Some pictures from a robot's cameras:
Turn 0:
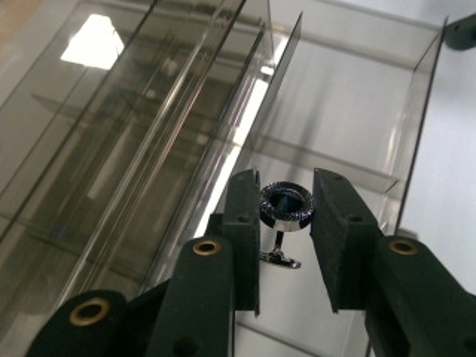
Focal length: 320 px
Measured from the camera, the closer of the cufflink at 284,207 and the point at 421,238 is the cufflink at 284,207.
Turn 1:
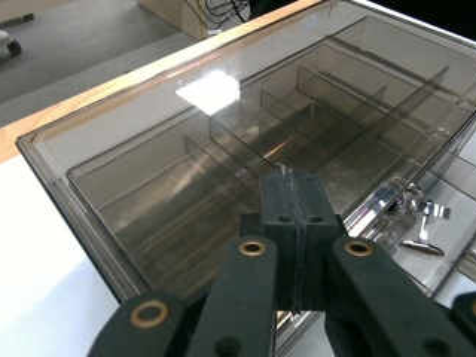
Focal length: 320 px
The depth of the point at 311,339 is eighteen centimetres.
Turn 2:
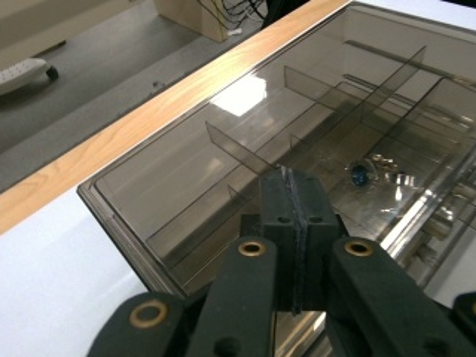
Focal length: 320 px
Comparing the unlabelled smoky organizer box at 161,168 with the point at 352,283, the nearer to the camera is the point at 352,283.
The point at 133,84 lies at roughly one hundred forty-eight centimetres from the camera.
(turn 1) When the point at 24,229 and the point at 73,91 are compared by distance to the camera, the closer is the point at 24,229.
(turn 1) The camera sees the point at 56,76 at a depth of one hundred forty centimetres.
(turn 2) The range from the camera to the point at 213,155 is twenty-two centimetres.
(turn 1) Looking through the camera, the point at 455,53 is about twenty centimetres away.
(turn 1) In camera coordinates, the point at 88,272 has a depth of twenty-one centimetres.
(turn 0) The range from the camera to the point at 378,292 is seven centimetres.
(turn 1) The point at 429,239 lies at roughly twenty-two centimetres from the camera.
